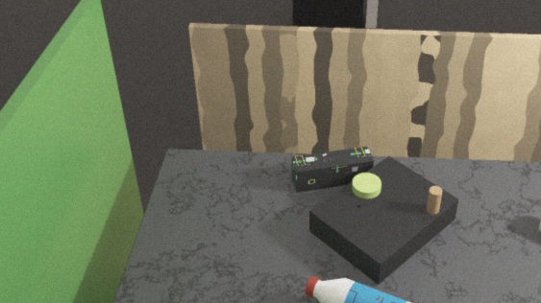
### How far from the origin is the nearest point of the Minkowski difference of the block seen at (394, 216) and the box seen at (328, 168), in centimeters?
1 centimeter.

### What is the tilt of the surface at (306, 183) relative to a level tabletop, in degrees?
90°.

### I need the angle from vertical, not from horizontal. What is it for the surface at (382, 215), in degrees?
90°.

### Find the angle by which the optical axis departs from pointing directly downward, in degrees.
50°.

